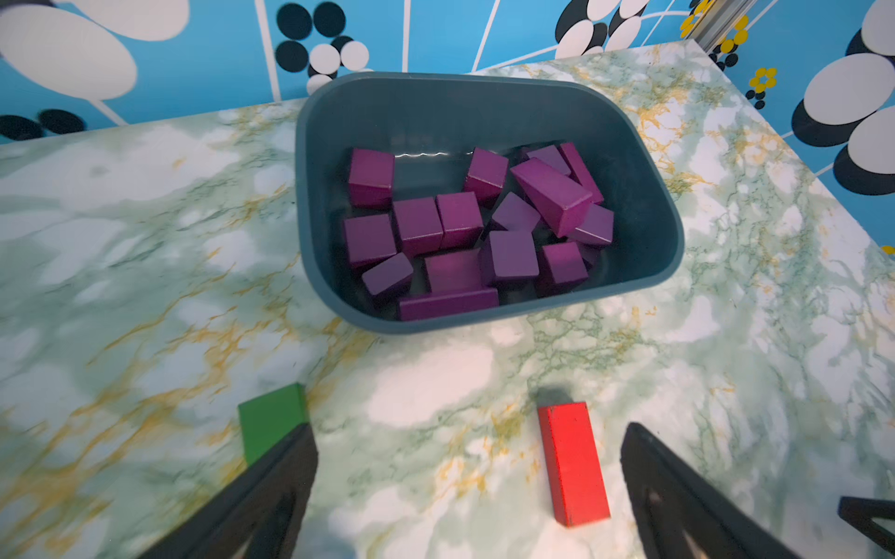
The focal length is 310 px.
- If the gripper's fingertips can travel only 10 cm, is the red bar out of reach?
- yes
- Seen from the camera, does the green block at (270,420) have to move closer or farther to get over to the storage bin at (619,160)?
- farther
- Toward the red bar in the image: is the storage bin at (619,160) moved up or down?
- down
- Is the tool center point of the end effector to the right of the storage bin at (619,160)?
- no
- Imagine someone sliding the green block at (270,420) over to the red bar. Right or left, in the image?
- right
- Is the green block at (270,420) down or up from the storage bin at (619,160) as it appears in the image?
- down
